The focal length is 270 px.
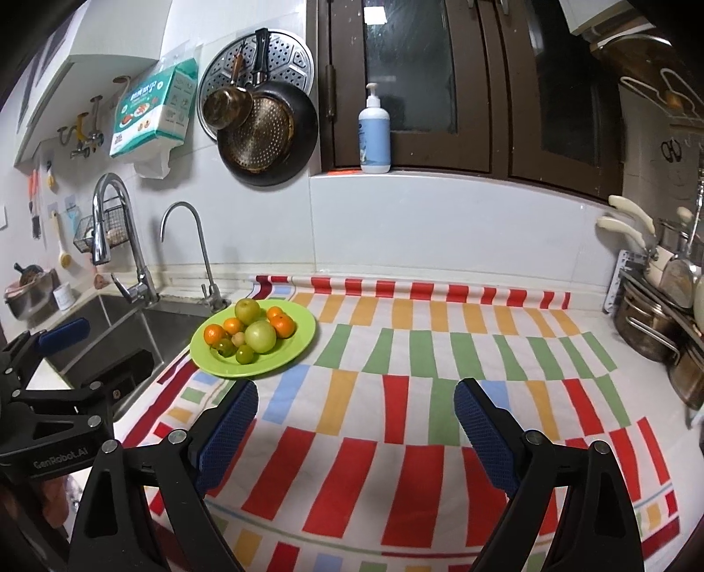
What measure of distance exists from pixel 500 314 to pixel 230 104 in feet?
2.124

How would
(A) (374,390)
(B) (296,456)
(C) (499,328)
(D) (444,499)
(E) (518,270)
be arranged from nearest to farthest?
(D) (444,499), (B) (296,456), (A) (374,390), (C) (499,328), (E) (518,270)

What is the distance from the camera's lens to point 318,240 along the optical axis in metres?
0.553

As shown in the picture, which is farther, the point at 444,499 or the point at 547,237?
the point at 547,237

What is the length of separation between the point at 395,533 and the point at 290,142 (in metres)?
0.574

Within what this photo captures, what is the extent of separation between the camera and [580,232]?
0.422 m

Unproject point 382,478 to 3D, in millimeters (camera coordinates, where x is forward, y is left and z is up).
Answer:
(227, -26, -172)

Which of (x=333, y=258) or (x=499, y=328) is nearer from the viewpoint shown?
(x=499, y=328)

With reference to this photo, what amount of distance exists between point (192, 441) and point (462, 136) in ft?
2.007

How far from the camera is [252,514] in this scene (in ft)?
0.606

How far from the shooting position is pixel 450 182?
1.469ft

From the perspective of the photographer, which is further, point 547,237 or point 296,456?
point 547,237

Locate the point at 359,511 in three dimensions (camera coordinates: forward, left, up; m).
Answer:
(0.194, -0.004, -0.190)

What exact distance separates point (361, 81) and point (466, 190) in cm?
32.3

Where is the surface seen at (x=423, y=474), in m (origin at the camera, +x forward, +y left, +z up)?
(0.226, -0.067, -0.171)

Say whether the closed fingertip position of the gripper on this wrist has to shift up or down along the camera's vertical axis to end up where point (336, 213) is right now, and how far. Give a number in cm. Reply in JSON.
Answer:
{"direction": "up", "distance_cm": 21.4}

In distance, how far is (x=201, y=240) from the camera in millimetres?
490

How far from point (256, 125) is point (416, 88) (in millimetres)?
334

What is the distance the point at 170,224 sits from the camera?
597 millimetres

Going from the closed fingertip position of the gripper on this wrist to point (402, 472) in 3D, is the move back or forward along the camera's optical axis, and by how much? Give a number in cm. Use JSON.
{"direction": "forward", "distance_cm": 10.1}

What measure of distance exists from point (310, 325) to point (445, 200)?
13.20 inches

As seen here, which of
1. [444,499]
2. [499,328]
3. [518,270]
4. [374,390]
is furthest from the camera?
[518,270]

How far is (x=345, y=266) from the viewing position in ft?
1.874

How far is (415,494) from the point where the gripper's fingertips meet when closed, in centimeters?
17.3

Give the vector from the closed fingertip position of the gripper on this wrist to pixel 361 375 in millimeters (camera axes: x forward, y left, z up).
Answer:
(234, -7, -62)

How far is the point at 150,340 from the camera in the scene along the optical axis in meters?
0.468

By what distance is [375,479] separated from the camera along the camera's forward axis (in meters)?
0.225
